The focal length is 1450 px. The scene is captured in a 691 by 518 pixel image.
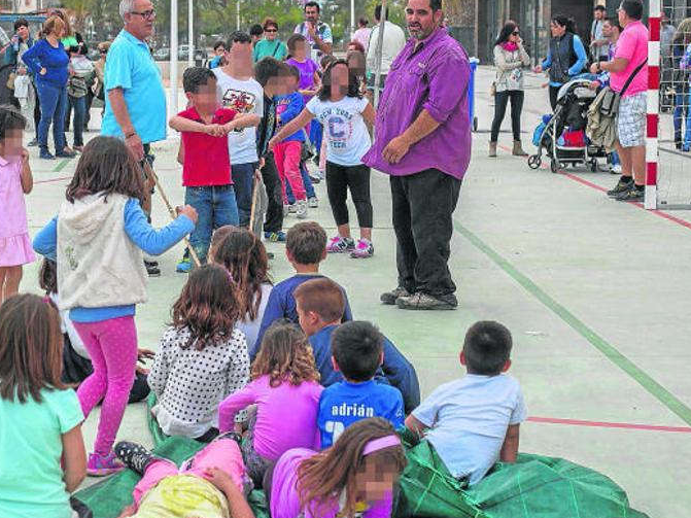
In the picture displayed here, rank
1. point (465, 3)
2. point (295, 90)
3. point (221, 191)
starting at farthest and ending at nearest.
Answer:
1. point (465, 3)
2. point (295, 90)
3. point (221, 191)

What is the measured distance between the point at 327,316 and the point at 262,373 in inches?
26.8

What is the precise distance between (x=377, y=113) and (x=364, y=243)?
1.81 metres

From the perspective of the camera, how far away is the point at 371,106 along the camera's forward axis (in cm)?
1119

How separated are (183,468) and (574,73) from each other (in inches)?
512

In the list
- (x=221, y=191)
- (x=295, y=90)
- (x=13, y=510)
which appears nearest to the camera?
(x=13, y=510)

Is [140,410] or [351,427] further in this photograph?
[140,410]

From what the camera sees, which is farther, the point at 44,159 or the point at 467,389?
the point at 44,159

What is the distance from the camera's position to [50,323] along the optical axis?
464 cm

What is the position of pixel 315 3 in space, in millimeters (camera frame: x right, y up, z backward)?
(-436, 3725, -21123)

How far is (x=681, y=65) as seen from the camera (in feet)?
63.4

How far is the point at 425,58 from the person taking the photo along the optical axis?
355 inches

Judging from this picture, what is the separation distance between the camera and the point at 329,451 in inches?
186

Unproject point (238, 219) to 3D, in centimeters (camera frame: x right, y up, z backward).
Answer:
(-73, 27, -979)

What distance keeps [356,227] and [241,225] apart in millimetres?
2978

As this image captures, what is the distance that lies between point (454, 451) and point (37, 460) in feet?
5.46

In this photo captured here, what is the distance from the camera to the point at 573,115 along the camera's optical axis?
55.2ft

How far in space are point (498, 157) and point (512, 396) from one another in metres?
13.6

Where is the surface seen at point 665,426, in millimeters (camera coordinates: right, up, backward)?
(1459, -767, -6762)

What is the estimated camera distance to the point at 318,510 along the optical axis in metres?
4.72

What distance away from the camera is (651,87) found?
13.8 metres

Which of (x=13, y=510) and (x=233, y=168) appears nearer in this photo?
(x=13, y=510)

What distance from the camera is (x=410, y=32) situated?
9078mm
